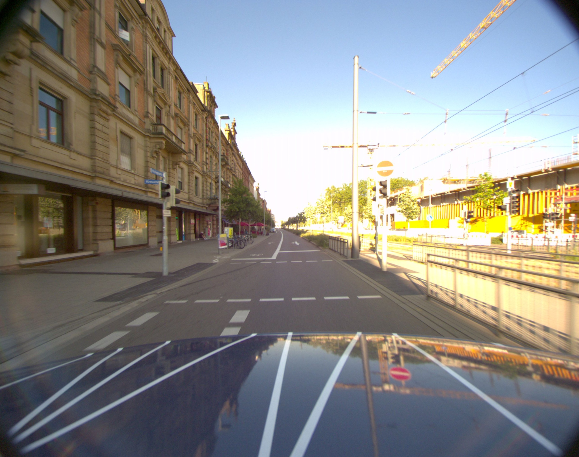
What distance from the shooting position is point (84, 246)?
34.1 feet

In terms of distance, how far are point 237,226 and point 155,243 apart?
2439cm

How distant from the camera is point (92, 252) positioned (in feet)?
34.5

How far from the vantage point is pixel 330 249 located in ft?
43.2

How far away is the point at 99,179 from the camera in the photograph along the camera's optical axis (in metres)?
10.7

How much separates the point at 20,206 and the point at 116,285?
8.49 m

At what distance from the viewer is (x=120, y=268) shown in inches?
332

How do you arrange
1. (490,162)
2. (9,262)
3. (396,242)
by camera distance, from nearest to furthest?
(9,262) < (396,242) < (490,162)

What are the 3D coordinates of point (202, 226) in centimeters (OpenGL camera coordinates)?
(-1103, 51, -2552)

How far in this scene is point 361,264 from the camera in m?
8.03

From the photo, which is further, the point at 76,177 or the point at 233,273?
the point at 76,177

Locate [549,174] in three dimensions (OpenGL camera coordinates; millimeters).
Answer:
(27950, 6034, -21930)

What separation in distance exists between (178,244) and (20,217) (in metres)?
9.89

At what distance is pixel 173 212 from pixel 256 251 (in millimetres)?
8748

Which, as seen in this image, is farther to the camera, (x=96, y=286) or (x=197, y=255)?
(x=197, y=255)

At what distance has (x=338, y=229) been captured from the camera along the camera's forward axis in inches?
2158

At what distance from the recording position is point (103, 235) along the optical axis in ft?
36.0

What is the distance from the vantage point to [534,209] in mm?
23660

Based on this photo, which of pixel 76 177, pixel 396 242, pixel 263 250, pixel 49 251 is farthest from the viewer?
pixel 396 242

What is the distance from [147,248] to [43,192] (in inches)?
323

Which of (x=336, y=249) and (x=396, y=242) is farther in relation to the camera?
(x=396, y=242)

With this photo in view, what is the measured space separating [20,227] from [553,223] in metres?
39.7

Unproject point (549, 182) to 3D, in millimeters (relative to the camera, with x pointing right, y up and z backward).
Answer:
(28345, 5235, -22243)
